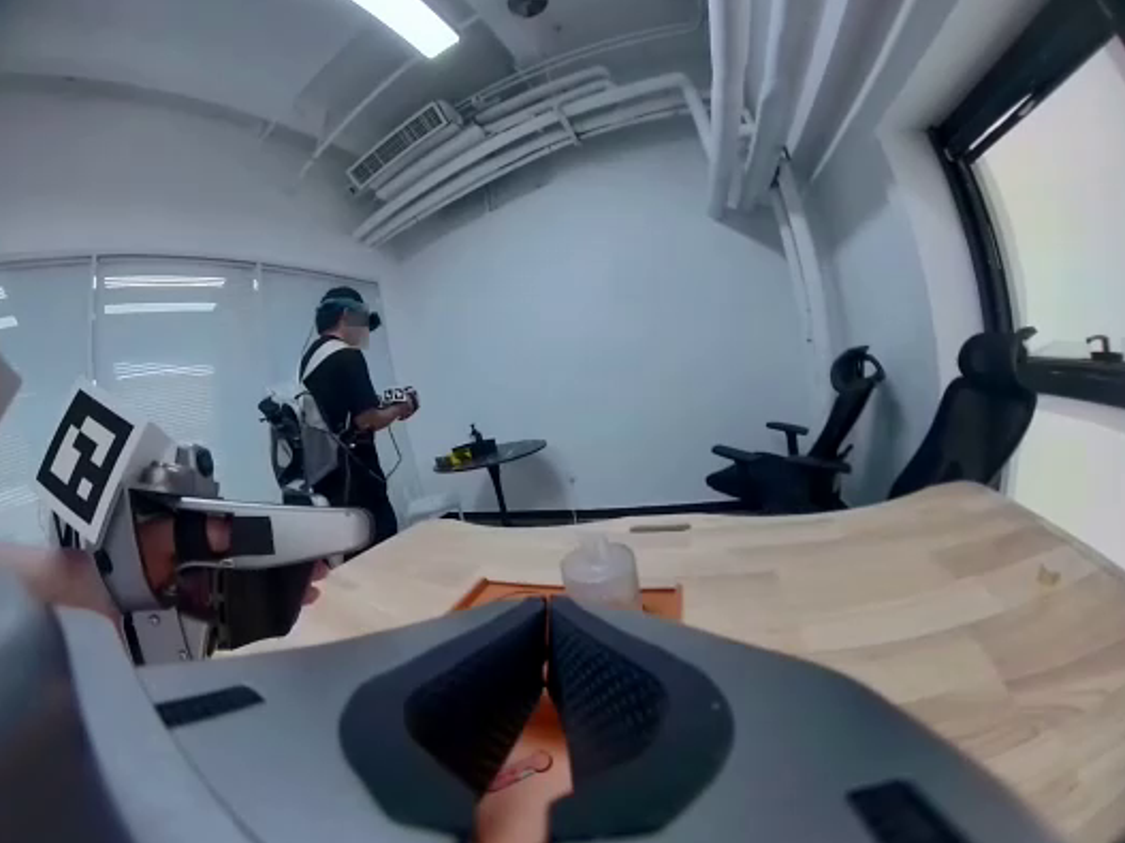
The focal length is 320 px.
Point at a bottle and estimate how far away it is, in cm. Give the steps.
Location: (598, 570)
Edge pixels: (562, 571), (637, 571)
Span in pixels = 637 - 562 = 75 px
True span: about 6.3 cm
Distance = focal length * true span / span in pixels = 320 * 6.3 / 75 = 26.9 cm
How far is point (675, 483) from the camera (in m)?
2.031
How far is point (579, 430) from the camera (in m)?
2.218
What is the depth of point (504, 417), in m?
2.405
